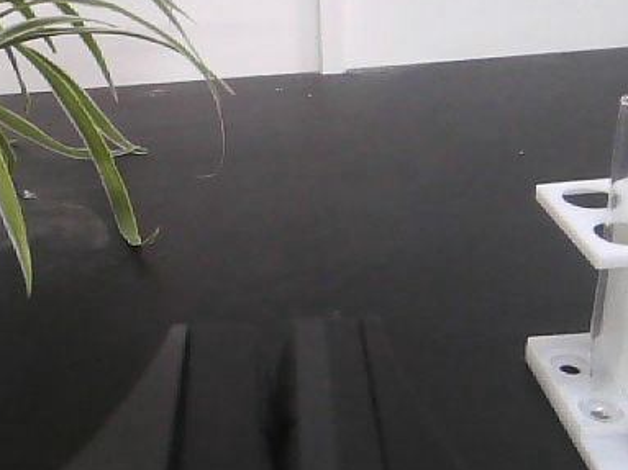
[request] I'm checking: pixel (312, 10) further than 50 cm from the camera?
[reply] yes
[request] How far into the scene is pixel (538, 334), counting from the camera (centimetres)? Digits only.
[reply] 44.0
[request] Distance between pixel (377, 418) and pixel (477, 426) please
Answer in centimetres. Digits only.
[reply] 30.0
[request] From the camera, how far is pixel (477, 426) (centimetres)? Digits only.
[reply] 37.8
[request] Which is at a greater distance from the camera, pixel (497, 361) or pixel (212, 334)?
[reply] pixel (497, 361)
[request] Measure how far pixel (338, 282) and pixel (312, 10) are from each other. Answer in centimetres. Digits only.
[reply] 45.5
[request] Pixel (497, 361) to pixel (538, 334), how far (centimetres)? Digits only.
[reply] 3.4
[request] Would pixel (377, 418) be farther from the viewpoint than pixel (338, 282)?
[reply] no
